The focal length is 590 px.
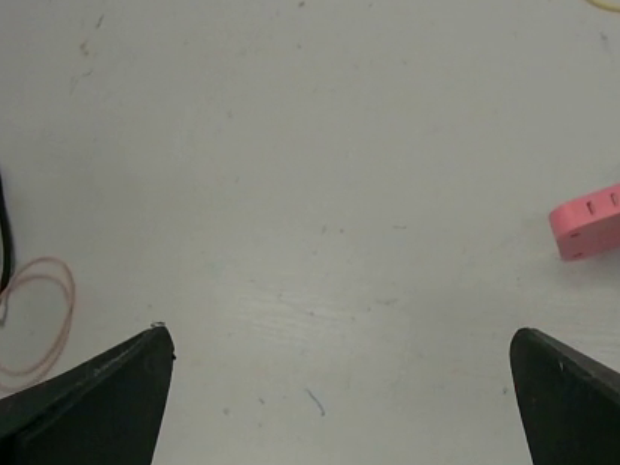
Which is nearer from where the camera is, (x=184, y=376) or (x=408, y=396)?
(x=408, y=396)

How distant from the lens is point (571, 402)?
0.106m

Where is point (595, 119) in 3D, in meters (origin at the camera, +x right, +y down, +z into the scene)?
(0.203, -0.081, 0.414)

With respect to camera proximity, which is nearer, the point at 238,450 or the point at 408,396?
the point at 408,396

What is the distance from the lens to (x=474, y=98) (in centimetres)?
45.8

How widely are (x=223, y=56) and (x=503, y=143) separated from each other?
0.289 m

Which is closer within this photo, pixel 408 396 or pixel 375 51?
pixel 408 396

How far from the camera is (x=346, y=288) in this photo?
1.470 feet

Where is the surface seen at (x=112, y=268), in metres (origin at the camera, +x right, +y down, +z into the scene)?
(-0.180, 0.033, 0.551)

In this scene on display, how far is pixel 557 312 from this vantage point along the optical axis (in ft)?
1.248

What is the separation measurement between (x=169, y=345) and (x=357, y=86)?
0.397 meters

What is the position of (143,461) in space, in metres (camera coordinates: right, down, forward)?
(-0.036, 0.050, 0.128)

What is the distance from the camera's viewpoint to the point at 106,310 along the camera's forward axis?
538 mm

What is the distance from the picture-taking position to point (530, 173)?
16.54 inches

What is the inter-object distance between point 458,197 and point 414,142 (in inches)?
2.40

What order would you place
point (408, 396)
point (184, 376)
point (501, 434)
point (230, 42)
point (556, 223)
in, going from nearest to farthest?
point (556, 223) → point (501, 434) → point (408, 396) → point (184, 376) → point (230, 42)

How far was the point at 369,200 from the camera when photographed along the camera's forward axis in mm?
466

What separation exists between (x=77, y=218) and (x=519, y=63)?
427 mm

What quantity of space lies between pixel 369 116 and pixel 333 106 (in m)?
0.036

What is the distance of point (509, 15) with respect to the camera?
18.51 inches

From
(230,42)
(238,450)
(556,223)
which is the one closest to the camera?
(556,223)

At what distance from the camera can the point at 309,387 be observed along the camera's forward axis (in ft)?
1.423

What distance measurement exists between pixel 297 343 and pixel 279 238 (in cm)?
9.0
